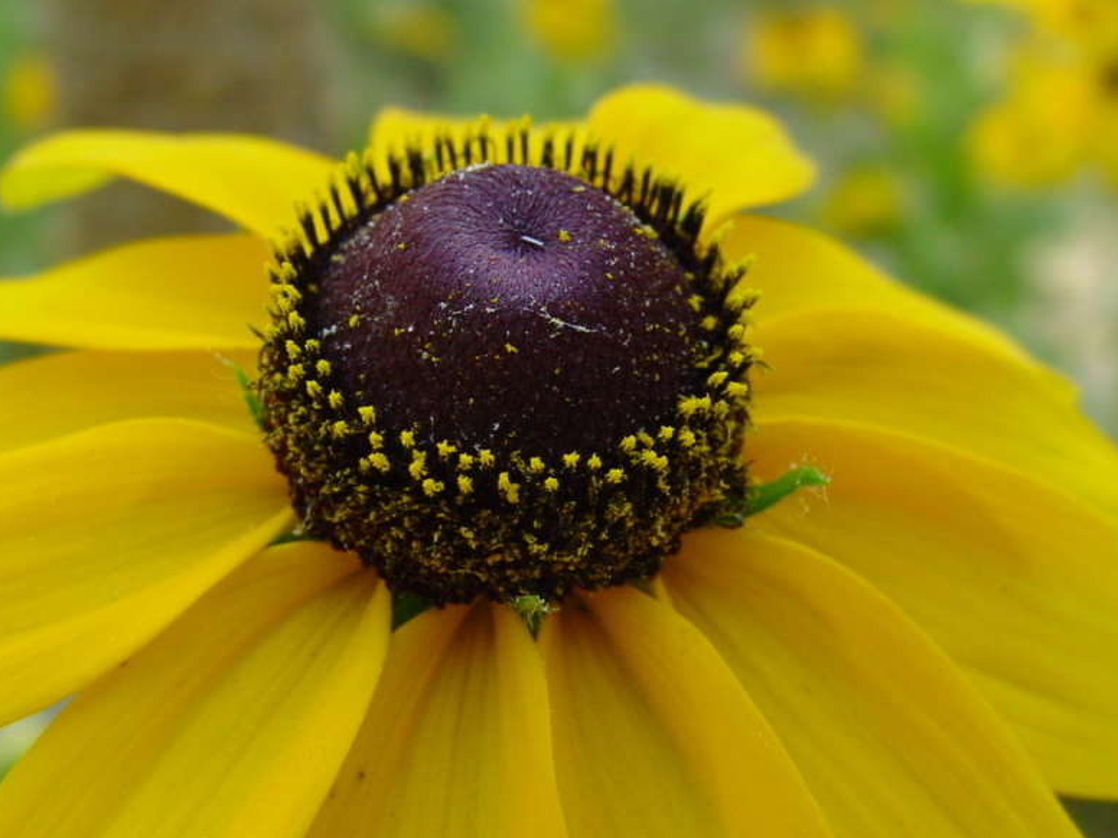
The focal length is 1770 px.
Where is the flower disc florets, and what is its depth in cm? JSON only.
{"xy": [505, 369], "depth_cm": 5.7}
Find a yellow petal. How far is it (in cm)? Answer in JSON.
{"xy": [952, 404], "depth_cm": 6.9}
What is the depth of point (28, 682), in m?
0.055
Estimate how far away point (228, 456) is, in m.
0.062
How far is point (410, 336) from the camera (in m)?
0.058
